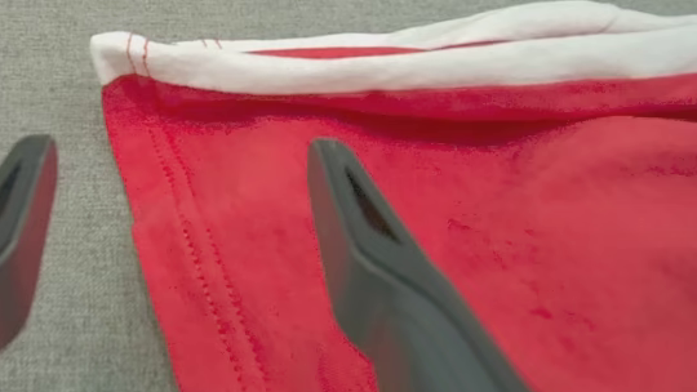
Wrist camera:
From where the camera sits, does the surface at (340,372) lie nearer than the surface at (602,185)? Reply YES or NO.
YES

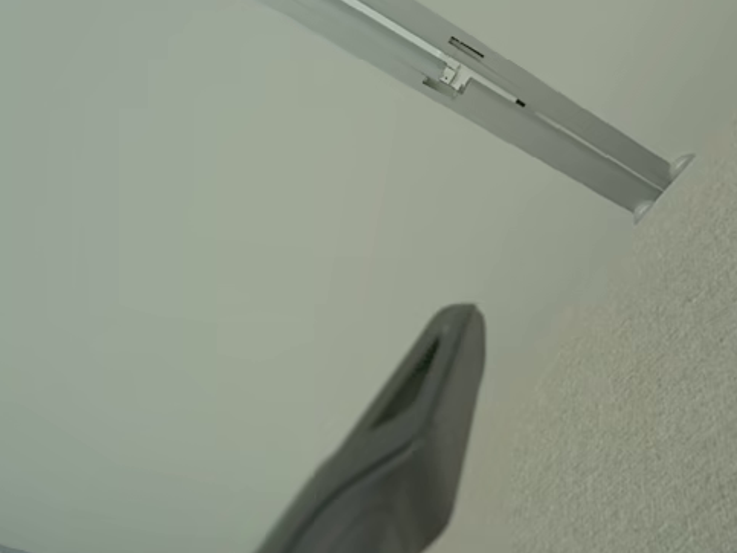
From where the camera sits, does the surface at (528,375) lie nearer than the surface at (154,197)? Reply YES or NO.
YES

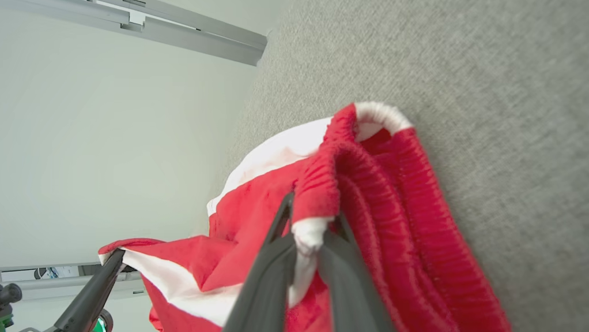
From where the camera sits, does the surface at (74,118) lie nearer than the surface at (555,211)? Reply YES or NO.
NO

